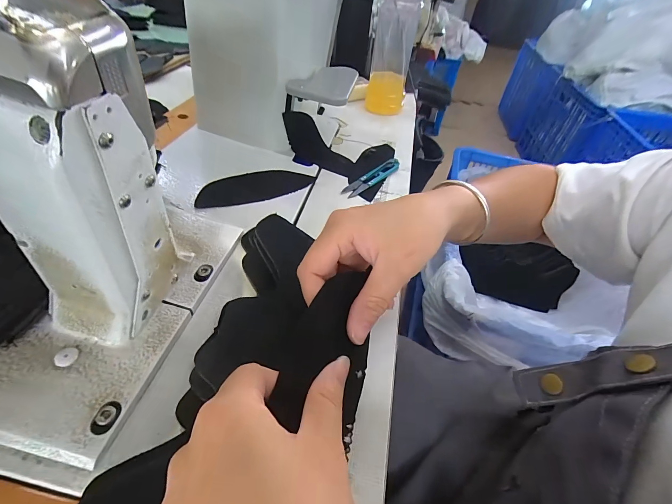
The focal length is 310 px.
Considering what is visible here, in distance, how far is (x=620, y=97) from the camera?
1495mm

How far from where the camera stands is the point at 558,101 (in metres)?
1.847

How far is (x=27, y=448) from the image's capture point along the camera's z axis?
165mm

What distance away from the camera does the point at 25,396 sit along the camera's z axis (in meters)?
0.176

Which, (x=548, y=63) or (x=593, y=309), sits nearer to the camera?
(x=593, y=309)

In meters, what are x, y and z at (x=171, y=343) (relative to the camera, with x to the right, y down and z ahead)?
(-0.114, 0.063, 0.214)

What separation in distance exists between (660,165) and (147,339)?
39.0cm

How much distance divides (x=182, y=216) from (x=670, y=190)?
387 mm

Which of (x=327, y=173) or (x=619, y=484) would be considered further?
(x=327, y=173)

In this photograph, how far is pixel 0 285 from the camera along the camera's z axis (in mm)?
168

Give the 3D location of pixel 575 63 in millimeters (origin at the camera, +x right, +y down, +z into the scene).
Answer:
(1282, -1008, 1661)

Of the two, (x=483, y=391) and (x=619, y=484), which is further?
(x=483, y=391)

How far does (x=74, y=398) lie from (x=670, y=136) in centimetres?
221.4

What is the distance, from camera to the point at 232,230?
297mm

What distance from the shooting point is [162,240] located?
0.205 metres

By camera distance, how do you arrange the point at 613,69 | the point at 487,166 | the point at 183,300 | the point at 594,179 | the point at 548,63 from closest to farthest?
the point at 183,300, the point at 594,179, the point at 487,166, the point at 613,69, the point at 548,63

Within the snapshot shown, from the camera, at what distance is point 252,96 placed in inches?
15.84

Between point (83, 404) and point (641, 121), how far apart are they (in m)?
2.071

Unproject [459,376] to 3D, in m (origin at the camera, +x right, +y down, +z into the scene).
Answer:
(0.153, 0.153, 0.383)

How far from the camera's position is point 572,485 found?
0.197 meters

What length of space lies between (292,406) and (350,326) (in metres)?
0.055

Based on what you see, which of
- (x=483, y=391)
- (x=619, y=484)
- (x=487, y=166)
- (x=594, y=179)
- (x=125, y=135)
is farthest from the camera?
(x=487, y=166)

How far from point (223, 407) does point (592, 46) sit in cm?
235.0
